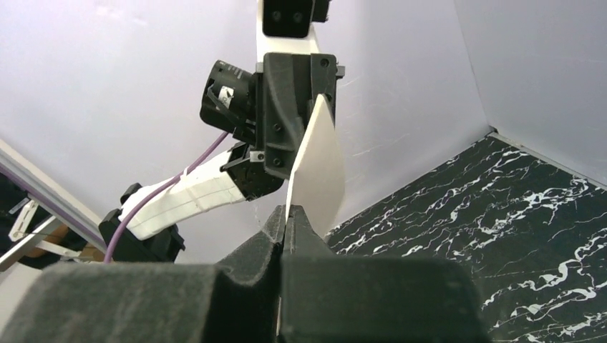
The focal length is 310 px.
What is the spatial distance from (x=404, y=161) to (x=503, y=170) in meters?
0.244

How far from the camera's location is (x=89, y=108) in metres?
0.679

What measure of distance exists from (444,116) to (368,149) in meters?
0.229

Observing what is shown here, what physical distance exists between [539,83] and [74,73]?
3.144ft

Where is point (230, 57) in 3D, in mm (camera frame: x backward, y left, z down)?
(-684, 163, -259)

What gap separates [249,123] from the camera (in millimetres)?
350

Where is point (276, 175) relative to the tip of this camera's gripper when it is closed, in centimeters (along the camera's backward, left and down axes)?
(-10.7, 1.5, -1.7)

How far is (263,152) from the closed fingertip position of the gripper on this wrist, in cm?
14.1

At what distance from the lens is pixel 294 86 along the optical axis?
0.846 feet

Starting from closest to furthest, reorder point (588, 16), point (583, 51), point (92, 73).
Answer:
point (588, 16), point (583, 51), point (92, 73)

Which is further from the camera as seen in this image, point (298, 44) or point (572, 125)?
point (572, 125)

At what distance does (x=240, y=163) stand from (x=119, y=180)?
1.786 ft

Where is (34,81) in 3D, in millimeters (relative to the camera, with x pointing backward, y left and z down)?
(-638, 560, -193)

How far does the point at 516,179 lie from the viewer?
687 mm

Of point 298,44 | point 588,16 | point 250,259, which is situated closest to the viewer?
point 250,259

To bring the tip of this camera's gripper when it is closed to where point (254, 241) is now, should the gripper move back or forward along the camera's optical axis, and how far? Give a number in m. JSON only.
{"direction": "back", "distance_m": 0.054}

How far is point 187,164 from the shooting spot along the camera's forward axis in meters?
0.772

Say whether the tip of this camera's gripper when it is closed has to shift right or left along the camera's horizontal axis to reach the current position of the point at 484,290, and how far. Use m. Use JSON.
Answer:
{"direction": "right", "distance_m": 0.330}

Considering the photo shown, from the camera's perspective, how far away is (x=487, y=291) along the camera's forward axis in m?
0.542

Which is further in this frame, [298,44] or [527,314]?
[527,314]

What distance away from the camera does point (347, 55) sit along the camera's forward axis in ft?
2.369

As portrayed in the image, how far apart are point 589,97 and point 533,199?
209 mm

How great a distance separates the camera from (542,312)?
47.9 cm

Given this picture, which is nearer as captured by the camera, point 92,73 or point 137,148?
point 92,73

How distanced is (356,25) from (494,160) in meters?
0.471

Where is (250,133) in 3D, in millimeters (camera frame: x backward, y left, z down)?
(-359, 62, -48)

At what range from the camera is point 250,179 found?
1.237ft
